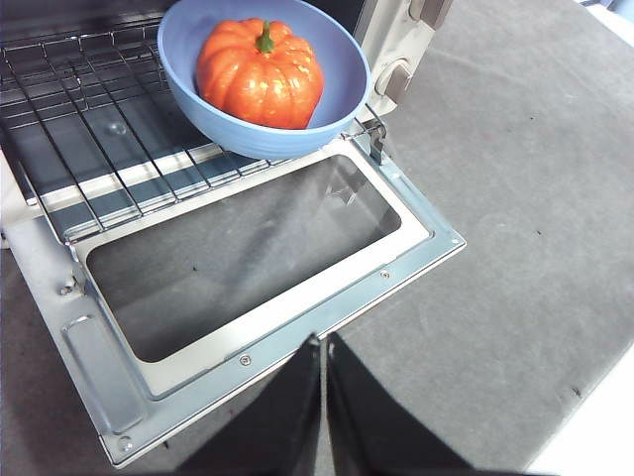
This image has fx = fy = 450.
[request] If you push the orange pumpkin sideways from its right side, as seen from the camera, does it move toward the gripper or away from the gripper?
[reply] Away from the gripper
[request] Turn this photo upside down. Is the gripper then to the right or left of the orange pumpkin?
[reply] Left
